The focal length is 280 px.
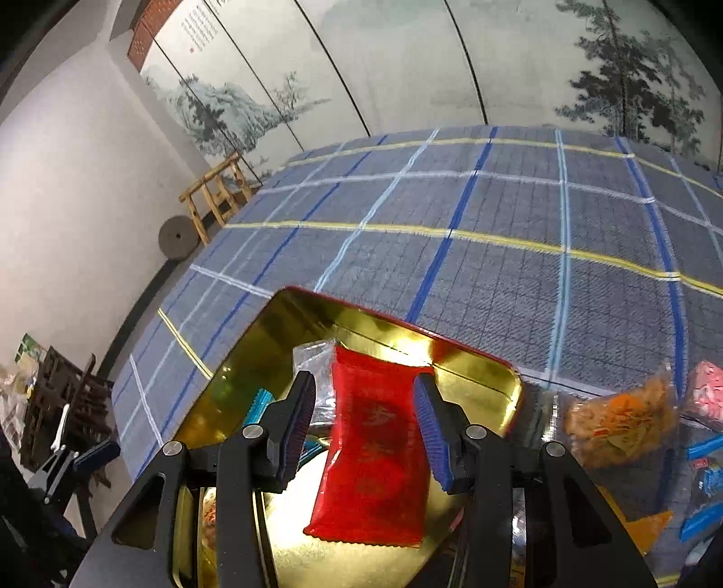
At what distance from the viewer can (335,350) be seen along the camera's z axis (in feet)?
0.56

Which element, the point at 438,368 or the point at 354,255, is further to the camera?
the point at 354,255

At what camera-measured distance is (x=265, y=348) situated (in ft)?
0.66

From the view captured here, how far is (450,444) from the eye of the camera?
0.241 feet

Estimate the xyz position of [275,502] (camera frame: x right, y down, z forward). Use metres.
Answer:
(-0.061, 0.136, 0.151)

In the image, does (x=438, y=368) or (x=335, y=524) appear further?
(x=438, y=368)

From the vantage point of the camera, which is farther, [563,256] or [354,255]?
[354,255]

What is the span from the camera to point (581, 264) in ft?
0.53

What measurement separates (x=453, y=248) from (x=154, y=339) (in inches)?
18.16

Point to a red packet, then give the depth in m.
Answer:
(375, 452), 0.126 m

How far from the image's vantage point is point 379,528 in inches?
4.06

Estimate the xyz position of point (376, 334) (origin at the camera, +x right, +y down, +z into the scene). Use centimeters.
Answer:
(0.9, 1.8, 17.8)

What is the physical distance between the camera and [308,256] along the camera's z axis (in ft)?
0.99

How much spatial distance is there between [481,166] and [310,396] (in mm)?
318

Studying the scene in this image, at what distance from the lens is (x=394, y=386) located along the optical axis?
14.8 centimetres

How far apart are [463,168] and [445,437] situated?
0.32 metres

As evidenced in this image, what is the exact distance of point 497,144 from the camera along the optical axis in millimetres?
305

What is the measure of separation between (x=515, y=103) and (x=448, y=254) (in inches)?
32.50
